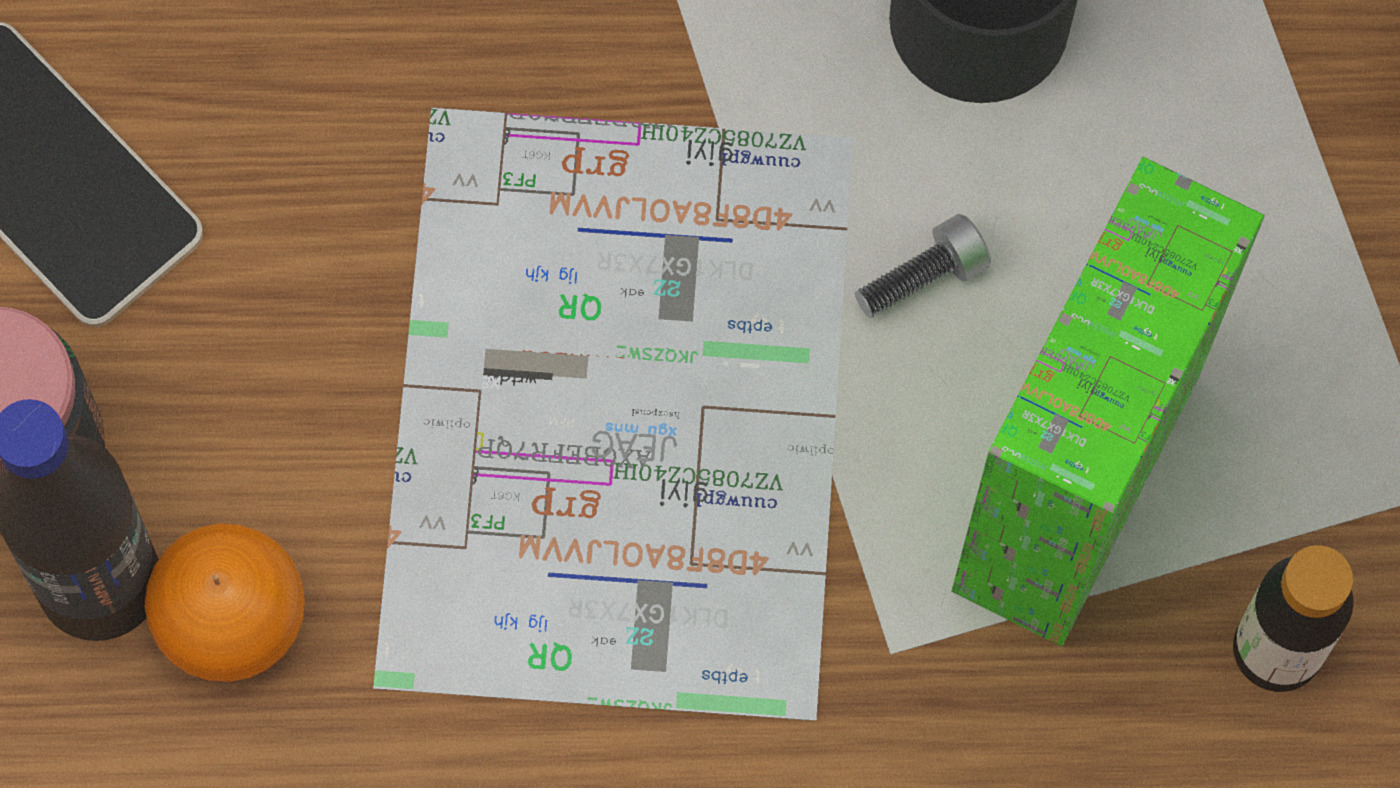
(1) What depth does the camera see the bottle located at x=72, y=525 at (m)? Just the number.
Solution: 1.76
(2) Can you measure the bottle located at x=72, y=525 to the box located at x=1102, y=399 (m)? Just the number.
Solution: 0.45
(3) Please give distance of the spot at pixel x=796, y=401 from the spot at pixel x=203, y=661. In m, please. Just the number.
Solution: 0.32
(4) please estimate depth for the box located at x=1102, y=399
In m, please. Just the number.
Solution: 1.71
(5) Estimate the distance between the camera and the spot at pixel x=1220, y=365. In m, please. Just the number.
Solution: 1.95
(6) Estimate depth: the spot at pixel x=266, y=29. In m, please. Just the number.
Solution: 2.01
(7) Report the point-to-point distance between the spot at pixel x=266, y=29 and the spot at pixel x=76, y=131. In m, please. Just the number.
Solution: 0.11
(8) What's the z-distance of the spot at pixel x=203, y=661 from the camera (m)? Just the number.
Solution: 1.85
